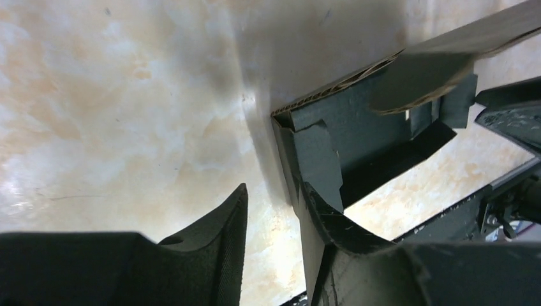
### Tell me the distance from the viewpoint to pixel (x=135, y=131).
14.4 cm

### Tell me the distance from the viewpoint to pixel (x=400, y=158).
24.2 cm

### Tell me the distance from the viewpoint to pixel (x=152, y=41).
13.4 cm

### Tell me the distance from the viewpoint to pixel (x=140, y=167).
15.1 cm

